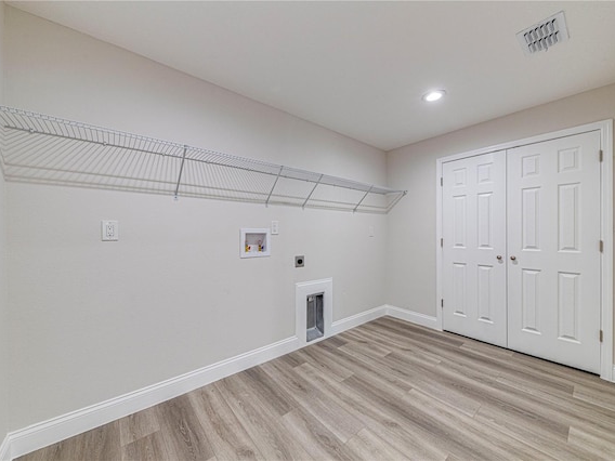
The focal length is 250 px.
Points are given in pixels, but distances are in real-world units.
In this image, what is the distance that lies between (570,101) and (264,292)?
3209 mm

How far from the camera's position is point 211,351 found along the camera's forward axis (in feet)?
6.64

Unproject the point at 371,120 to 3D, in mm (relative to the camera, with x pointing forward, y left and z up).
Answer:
(2719, -686, 1177)

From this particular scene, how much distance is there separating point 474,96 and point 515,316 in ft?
7.04

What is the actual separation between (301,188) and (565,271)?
2519 mm

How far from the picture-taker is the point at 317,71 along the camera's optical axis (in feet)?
6.23

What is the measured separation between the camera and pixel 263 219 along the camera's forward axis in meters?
2.36

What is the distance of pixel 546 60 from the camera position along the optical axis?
1.76 metres

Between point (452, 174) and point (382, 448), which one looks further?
point (452, 174)

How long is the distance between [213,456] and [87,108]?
2.15m

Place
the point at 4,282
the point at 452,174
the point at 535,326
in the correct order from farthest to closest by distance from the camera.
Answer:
1. the point at 452,174
2. the point at 535,326
3. the point at 4,282

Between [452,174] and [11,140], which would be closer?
[11,140]

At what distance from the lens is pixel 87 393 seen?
152cm

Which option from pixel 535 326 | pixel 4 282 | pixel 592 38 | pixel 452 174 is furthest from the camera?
pixel 452 174

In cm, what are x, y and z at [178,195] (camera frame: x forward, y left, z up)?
(187, 96, 26)

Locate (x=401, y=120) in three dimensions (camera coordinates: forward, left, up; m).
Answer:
(2.71, -1.00, 1.17)

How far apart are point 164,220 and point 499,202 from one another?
10.3 ft

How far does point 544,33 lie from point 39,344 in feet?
11.2

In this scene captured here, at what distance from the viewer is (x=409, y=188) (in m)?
3.43

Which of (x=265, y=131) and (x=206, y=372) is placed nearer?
(x=206, y=372)

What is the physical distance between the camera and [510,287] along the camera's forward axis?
2.58 meters

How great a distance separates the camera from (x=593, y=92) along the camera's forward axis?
213 centimetres

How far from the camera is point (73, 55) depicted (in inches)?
59.5
